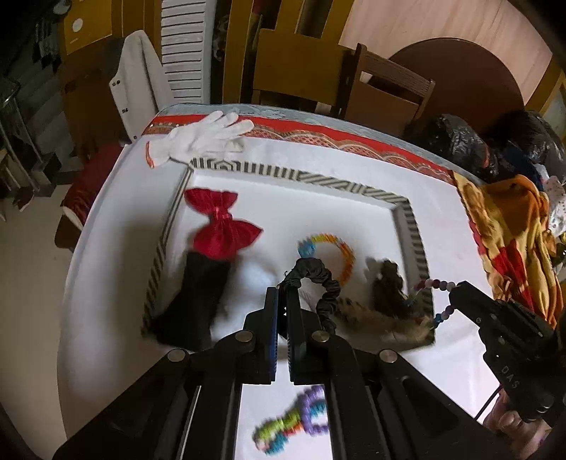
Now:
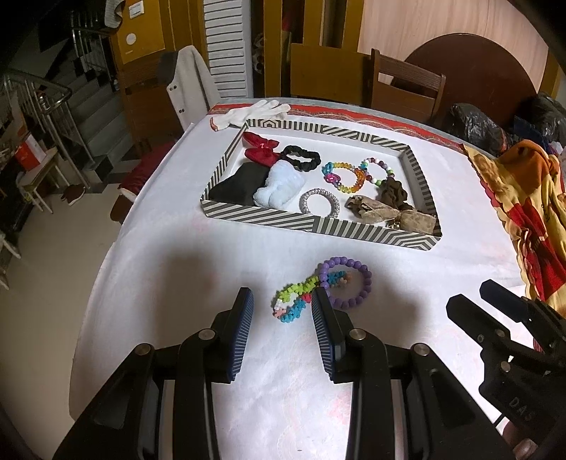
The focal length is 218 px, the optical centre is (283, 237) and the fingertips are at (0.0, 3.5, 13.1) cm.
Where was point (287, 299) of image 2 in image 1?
[268, 436]
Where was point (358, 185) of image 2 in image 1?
[346, 272]
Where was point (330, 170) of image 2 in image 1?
[311, 252]
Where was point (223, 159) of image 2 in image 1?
[159, 251]
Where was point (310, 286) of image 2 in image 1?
[291, 421]
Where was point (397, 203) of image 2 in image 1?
[392, 297]
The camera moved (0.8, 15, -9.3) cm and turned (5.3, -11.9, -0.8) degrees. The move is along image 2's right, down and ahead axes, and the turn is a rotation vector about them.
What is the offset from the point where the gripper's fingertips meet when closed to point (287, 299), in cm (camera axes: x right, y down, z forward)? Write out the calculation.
Same point in image 1: (268, 436)
Lens distortion: too large to triangulate
Estimated depth ≈ 22.6 cm
Right of the camera ≈ 0.4 cm
Down from the camera ≈ 6.6 cm
Offset = (right, down, depth) − fingertips = (0.4, 6.6, 22.6) − (0.0, 3.5, 13.1) = (0.4, 3.1, 9.5) cm
Is that point where the fingertips would close? no
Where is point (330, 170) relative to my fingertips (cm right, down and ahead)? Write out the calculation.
Same point in image 1: (311, 252)
Lens distortion: small
Without the rotation = (311, 252) rotated by (-5.3, 11.9, 0.8) degrees = (359, 275)
Parallax in y = 275 − 170 = 105 px
Pixels from centre = 275 − 237 = 38 px
Depth = (focal length × move down − pixels from centre × move ahead) / parallax = (218 × 15 − 38 × (-9.3)) / 105 = (3270 − (-353.4)) / 105 = 3623.4 / 105 = 34.5 cm
Right of the camera ≈ 7.9 cm
Down from the camera ≈ -11.2 cm
Offset = (right, down, depth) − fingertips = (7.9, -11.2, 34.5) − (0.0, 3.5, 13.1) = (7.9, -14.7, 21.4) cm
Is that point where the fingertips would close? no
